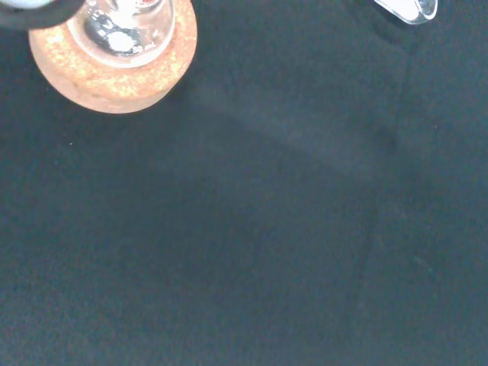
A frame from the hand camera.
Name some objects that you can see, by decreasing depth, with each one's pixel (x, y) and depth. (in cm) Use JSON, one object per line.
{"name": "clear glass object", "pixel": [123, 33], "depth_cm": 21.8}
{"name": "round cork ring", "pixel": [91, 84], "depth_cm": 21.7}

